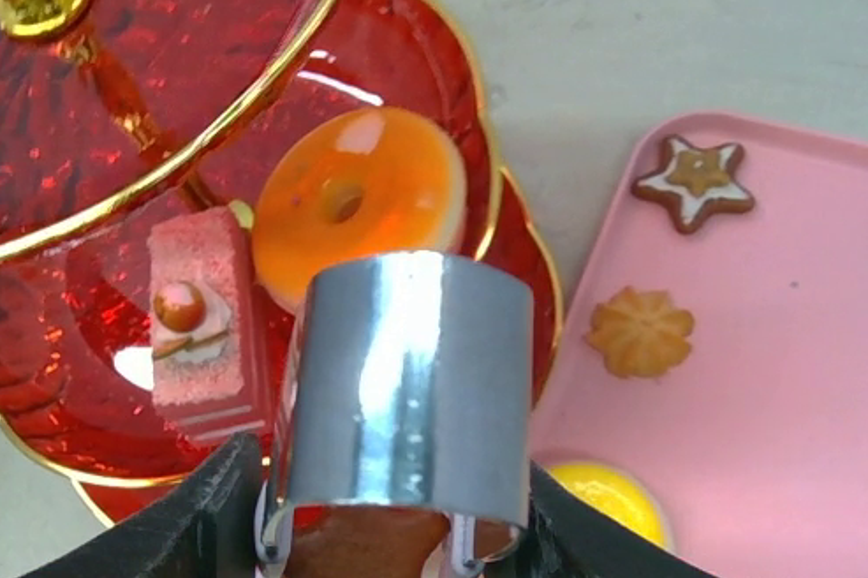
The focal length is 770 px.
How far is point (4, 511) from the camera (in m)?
0.385
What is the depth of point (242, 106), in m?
0.126
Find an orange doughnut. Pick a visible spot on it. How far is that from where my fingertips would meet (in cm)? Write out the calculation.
Where the fingertips would meet: at (370, 450), depth ≈ 15.0 cm
Orange doughnut: at (367, 184), depth ≈ 22.5 cm
Ahead = object depth − fingertip depth = 22.5 − 15.0 = 7.5 cm
Right of the fingertips ≈ -0.2 cm
Down from the fingertips ≈ -7.0 cm
Total distance = √(ahead² + right² + down²) = √(7.5² + (-0.2)² + (-7.0)²) = 10.3 cm
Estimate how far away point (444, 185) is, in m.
0.217
